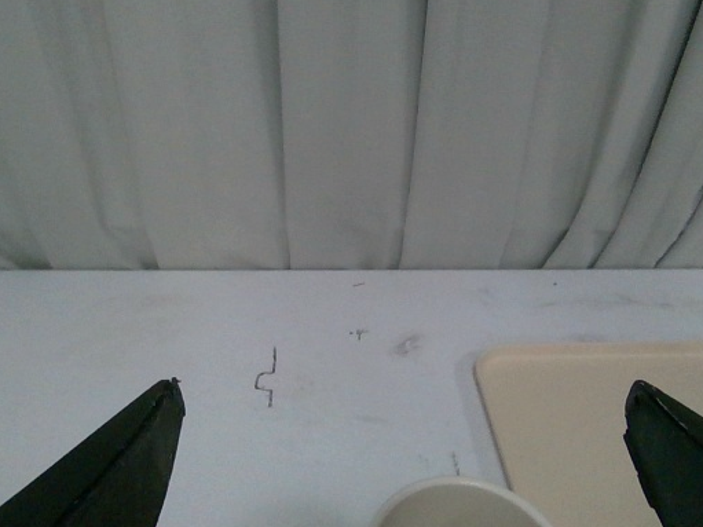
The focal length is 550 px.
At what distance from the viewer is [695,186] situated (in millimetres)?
535

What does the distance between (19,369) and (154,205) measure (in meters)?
0.188

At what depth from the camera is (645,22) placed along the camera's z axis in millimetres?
438

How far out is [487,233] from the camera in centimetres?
57.2

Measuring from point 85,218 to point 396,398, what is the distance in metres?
0.356

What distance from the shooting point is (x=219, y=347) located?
1.620ft

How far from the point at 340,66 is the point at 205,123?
0.129 m

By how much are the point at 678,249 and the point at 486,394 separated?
31.2 centimetres

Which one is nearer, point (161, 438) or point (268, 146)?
point (161, 438)

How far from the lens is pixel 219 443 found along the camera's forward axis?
1.316ft

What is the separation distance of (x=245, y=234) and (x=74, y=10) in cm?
24.7

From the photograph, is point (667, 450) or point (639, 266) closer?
point (667, 450)

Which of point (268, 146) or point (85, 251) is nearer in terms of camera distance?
point (268, 146)

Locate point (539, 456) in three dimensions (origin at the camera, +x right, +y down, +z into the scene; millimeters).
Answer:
(135, 138, 395)

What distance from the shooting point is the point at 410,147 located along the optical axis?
0.509 metres

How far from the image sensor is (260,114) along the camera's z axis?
486mm

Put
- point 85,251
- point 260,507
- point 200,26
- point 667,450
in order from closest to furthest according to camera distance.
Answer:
point 667,450 → point 260,507 → point 200,26 → point 85,251

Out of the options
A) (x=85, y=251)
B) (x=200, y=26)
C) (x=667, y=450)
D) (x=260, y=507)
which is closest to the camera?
(x=667, y=450)

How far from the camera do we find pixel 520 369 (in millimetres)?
475

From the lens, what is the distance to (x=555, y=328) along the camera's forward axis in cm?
52.7

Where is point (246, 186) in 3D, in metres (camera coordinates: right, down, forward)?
(-0.101, -0.074, 0.529)

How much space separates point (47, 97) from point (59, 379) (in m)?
0.241

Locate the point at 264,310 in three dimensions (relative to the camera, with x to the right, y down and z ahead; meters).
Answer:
(-0.086, 0.046, 0.545)
